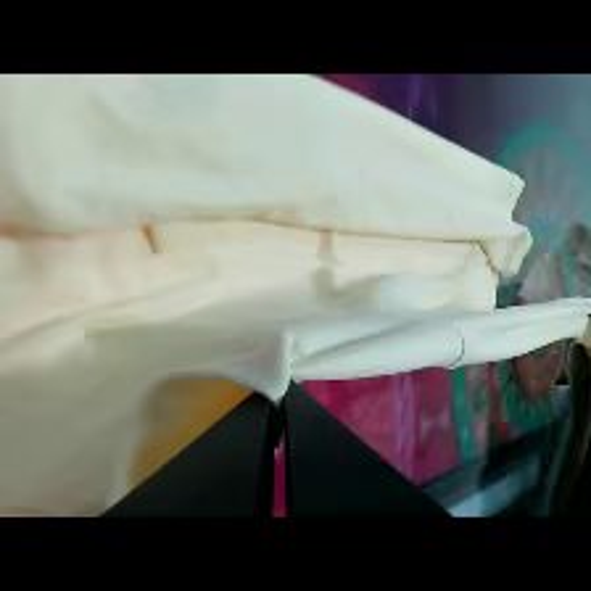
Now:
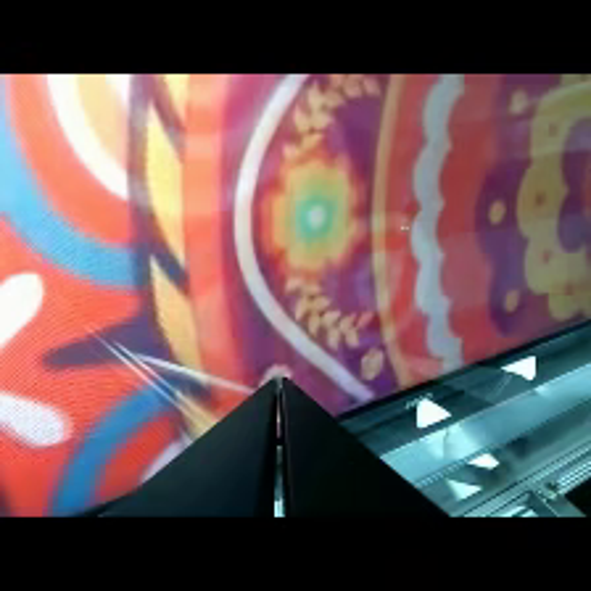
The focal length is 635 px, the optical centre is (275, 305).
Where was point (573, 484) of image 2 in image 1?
out of view
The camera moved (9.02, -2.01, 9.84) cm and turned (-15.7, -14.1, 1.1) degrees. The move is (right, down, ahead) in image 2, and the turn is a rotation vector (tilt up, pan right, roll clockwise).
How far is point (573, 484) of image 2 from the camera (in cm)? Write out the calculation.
In image 1: out of view, so can't triangulate
Depth by eye ≈ 58.2 cm
